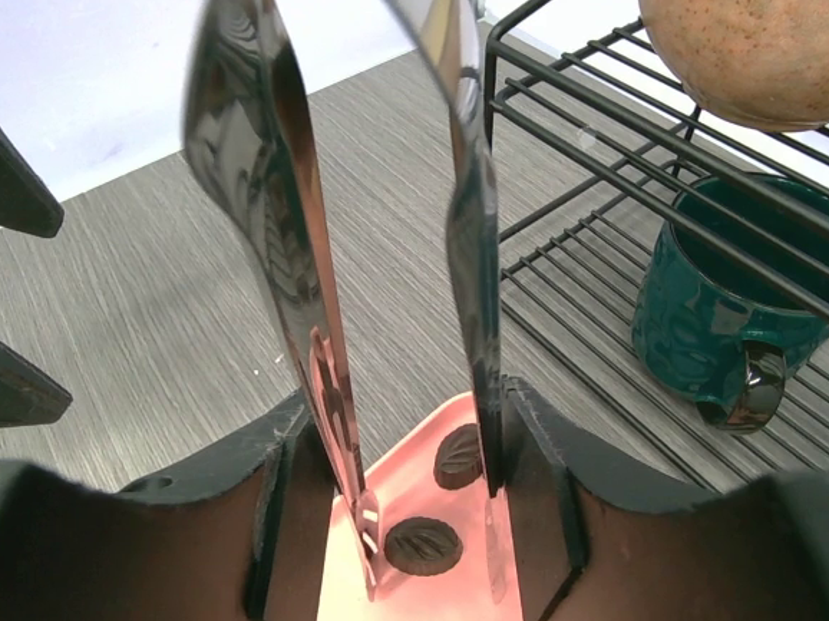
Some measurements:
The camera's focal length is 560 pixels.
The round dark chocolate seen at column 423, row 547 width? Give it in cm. about 2.5 cm
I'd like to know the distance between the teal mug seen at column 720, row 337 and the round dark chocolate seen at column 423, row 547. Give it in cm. about 16.0 cm
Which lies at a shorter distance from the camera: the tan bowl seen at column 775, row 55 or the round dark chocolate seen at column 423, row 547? the tan bowl
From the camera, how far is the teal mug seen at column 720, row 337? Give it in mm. about 242 mm
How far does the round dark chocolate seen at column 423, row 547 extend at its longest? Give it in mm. about 36 mm
